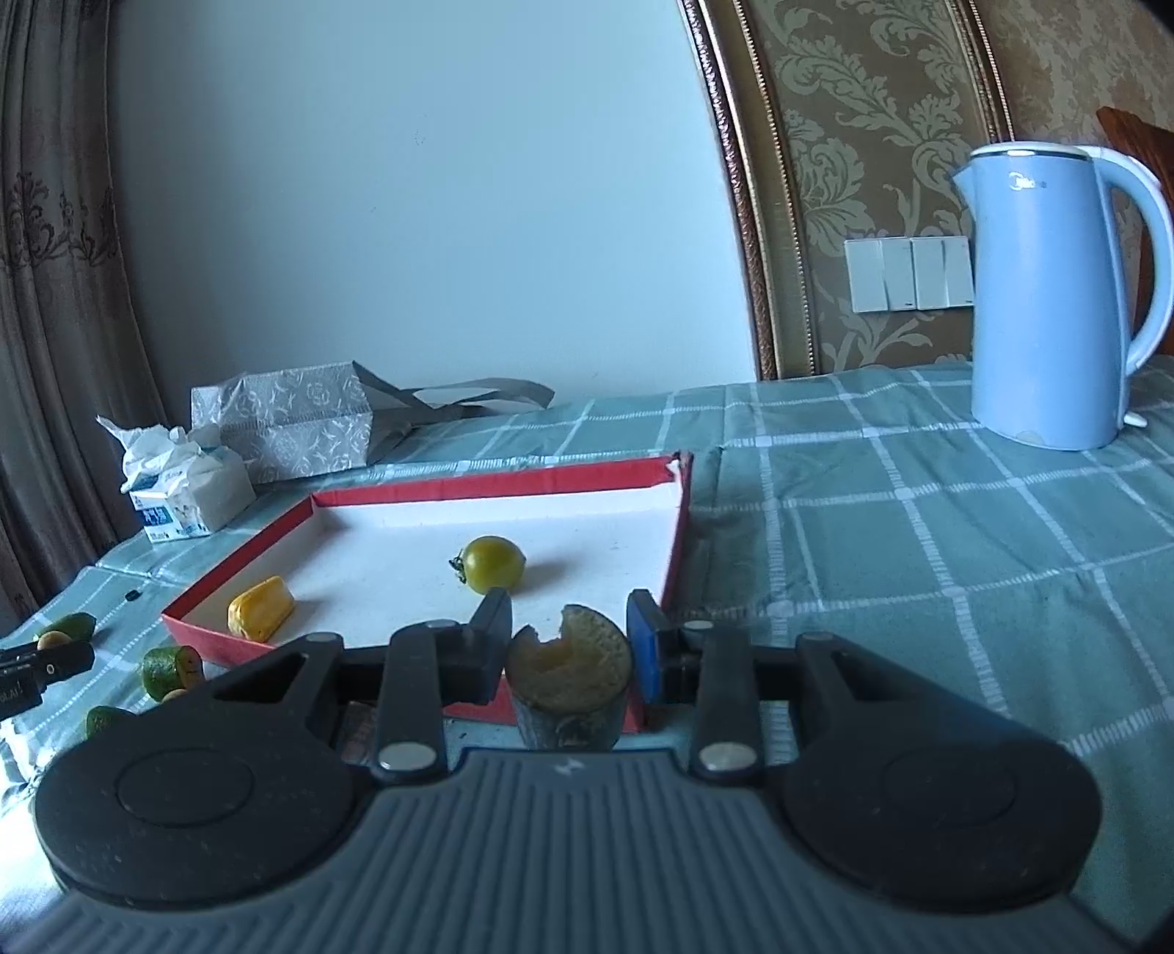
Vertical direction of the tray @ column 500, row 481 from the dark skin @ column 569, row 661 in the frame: up
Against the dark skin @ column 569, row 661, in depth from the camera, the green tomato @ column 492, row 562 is farther.
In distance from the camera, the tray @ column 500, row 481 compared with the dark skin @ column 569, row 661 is farther.
